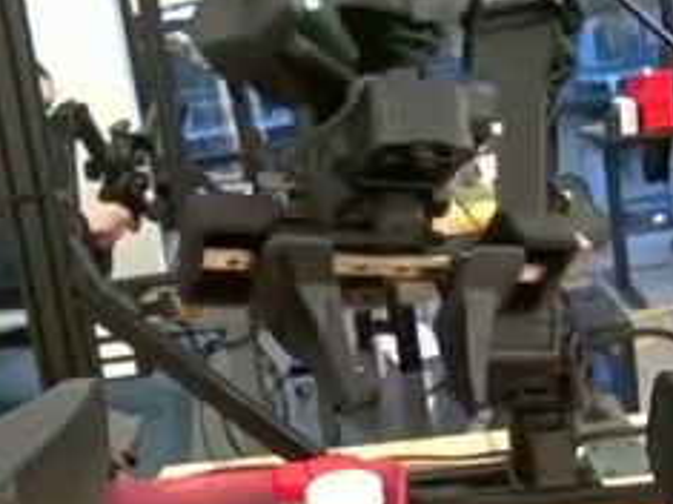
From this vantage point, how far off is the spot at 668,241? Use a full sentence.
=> In camera coordinates, the spot at 668,241 has a depth of 4.64 meters.
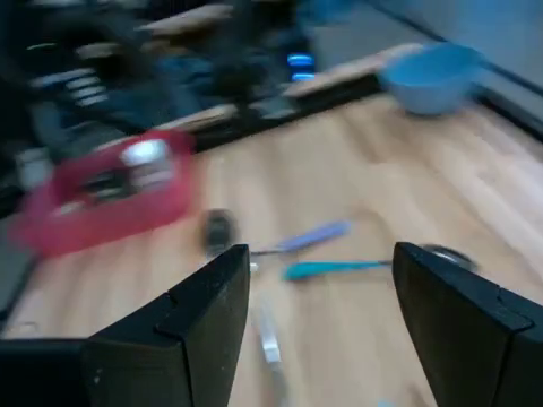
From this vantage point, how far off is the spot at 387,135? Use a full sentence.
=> In camera coordinates, the spot at 387,135 has a depth of 0.57 meters.
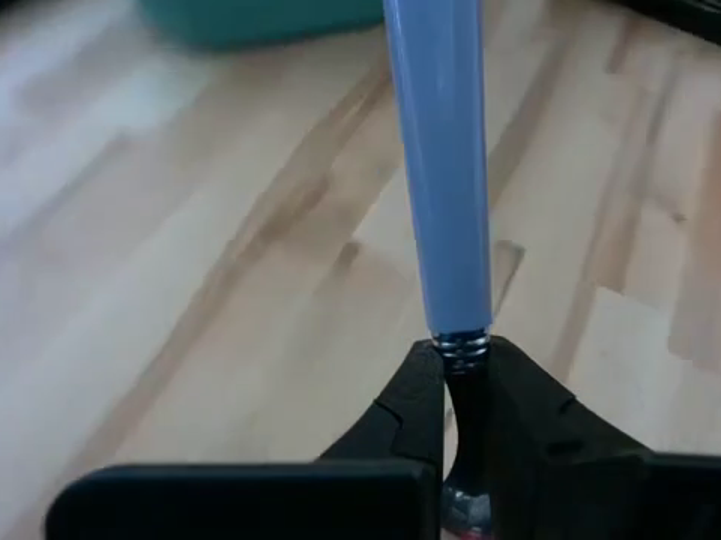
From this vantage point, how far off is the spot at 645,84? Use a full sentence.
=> In camera coordinates, the spot at 645,84 has a depth of 0.34 meters.
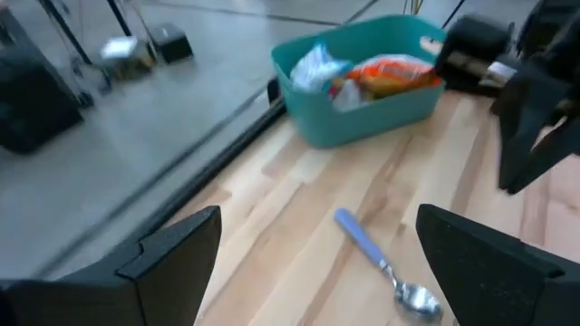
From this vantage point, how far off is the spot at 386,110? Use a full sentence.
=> In camera coordinates, the spot at 386,110 has a depth of 0.44 meters.
